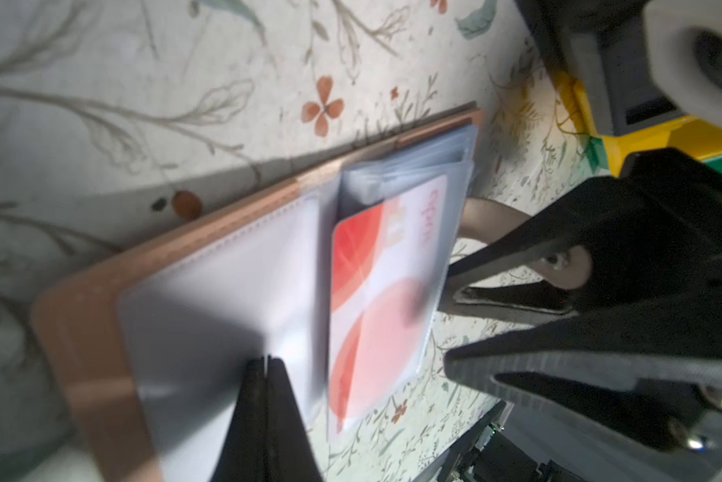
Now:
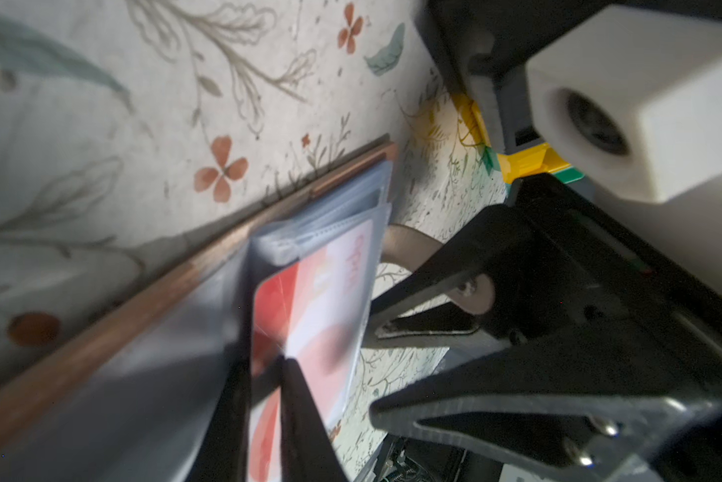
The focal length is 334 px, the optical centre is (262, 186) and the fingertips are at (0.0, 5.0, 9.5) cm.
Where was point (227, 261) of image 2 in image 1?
[322, 187]
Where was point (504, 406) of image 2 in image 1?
[595, 368]
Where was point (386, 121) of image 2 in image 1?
[473, 87]
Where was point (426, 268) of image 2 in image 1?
[510, 236]
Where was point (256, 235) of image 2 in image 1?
[346, 170]
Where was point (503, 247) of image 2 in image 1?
[606, 218]
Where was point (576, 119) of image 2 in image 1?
[705, 64]
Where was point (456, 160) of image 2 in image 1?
[552, 146]
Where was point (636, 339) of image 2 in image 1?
out of view
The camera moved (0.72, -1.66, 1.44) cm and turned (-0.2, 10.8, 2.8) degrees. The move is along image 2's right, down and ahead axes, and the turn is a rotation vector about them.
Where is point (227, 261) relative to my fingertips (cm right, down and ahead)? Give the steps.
In image 1: (322, 187)
Lens distortion: small
Corrected for the turn = (322, 187) rotated by (0.2, -10.8, -2.8) degrees = (258, 184)
Shift in y = 184 - 261 = -77 px
Pixels from centre = 184 - 186 = -2 px
Depth = (focal length * move down - pixels from centre * move ahead) / shift = (334 * (-1.66) - (-2) * 1.44) / (-77) = (-554.44 - (-2.88)) / (-77) = -551.56 / (-77) = 7.2 cm
Right of the camera = (x - centre x) * depth / focal length = (227 - 262) * 7.2 / 334 = -0.8 cm
Down from the camera = (y - centre y) * depth / focal length = (261 - 186) * 7.2 / 334 = 1.6 cm
From the fingertips = (right, down, depth) - fingertips = (-0.8, 1.6, 7.2) - (0.0, 5.0, 9.5) = (-0.8, -3.4, -2.3) cm
Is that point where the fingertips would close? no
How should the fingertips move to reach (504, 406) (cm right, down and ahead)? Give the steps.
In image 1: (595, 368)
Lens distortion: small
Corrected for the turn = (595, 368) rotated by (0.2, -10.8, -2.8) degrees = (495, 327)
Shift in y = 327 - 406 = -79 px
Pixels from centre = 327 - 186 = 141 px
Depth = (focal length * move down - pixels from centre * move ahead) / shift = (334 * (-1.66) - 141 * 1.44) / (-79) = (-554.44 - 203.04) / (-79) = -757.48 / (-79) = 9.6 cm
Right of the camera ~ 7.0 cm
Down from the camera ~ 5.9 cm
From the fingertips = (right, down, depth) - fingertips = (7.0, 5.9, 9.6) - (0.0, 5.0, 9.5) = (7.0, 0.9, 0.1) cm
Is that point where the fingertips would close? no
